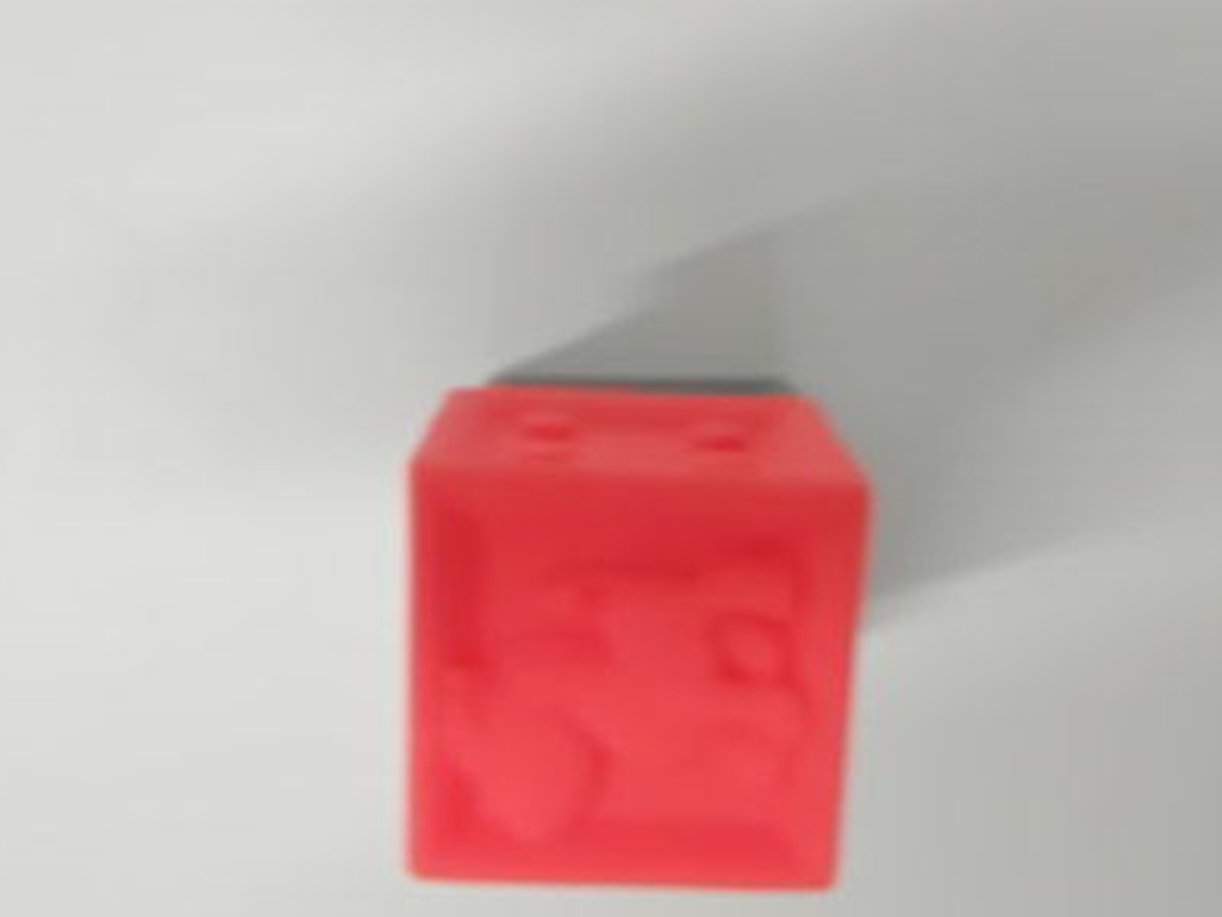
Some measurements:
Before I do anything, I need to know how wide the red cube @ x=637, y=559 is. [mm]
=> Approximately 53mm.
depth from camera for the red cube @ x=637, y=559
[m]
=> Approximately 0.189m.
